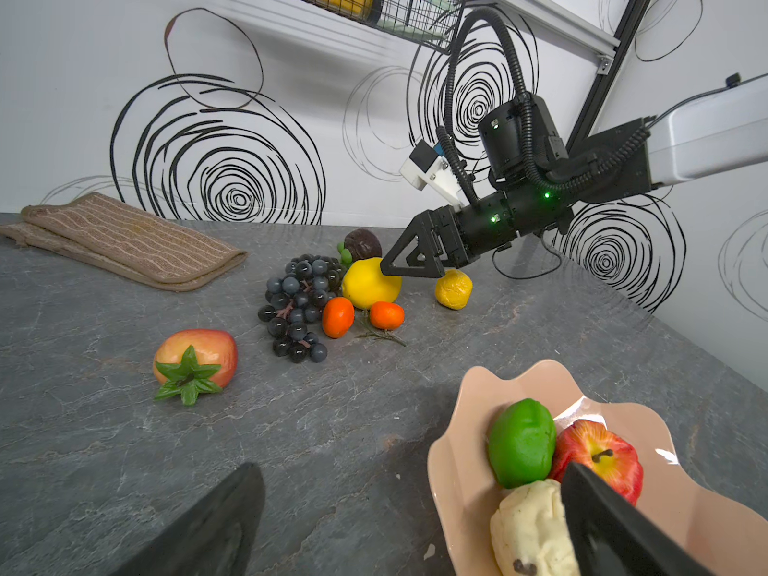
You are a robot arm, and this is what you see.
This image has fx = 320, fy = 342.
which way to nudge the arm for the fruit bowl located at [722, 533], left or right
right

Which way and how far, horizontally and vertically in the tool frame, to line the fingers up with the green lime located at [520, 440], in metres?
0.085 to the right; 0.119 down

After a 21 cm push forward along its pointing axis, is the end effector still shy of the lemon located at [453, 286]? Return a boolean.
True

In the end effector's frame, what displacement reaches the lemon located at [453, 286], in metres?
0.063 to the right; 0.115 down; 0.360 forward

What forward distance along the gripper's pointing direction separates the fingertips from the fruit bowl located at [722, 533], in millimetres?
76

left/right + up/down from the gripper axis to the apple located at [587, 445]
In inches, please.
5.4 to the right; 4.8 down

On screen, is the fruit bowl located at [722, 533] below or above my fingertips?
Below

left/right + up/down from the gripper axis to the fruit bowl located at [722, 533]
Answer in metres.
0.234 to the right; 0.172 down

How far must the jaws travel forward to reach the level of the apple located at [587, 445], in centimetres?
10.9

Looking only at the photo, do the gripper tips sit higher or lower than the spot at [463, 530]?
Higher

